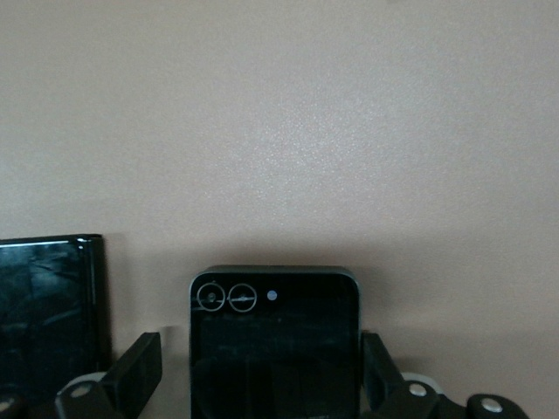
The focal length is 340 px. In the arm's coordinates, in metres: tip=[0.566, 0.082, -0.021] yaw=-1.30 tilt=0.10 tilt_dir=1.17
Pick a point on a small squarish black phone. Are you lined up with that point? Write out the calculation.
Small squarish black phone: pixel (275, 337)
Where the gripper would land: (261, 341)
Error right in the picture ≈ 0.010 m
Error up in the picture ≈ 0.015 m
Picture right, in the arm's axes = (cos(yaw), sin(yaw)) = (cos(-1.30), sin(-1.30)) = (0.267, -0.964)
Picture up, in the arm's axes = (-sin(yaw), cos(yaw)) = (0.964, 0.267)
Move = error right * picture right + error up * picture up = 0.010 * (0.267, -0.964) + 0.015 * (0.964, 0.267) = (0.017, -0.006) m
New position = tip + move = (0.566, 0.082) + (0.017, -0.006) = (0.583, 0.076) m
Length of the move = sqrt(0.017^2 + (-0.006)^2) = 0.018 m
Lined up (within 0.02 m)? 0.018 < 0.02, so yes
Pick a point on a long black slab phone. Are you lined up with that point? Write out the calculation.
Long black slab phone: pixel (48, 319)
Where the gripper would land: (261, 341)
Error right in the picture ≈ -0.093 m
Error up in the picture ≈ 0.017 m
Picture right, in the arm's axes = (cos(yaw), sin(yaw)) = (cos(-1.30), sin(-1.30)) = (0.267, -0.964)
Picture up, in the arm's axes = (-sin(yaw), cos(yaw)) = (0.964, 0.267)
Move = error right * picture right + error up * picture up = -0.093 * (0.267, -0.964) + 0.017 * (0.964, 0.267) = (-0.008, 0.094) m
New position = tip + move = (0.566, 0.082) + (-0.008, 0.094) = (0.558, 0.176) m
Length of the move = sqrt((-0.008)^2 + 0.094^2) = 0.094 m
Lined up (within 0.02 m)? 0.094 >= 0.02, so no
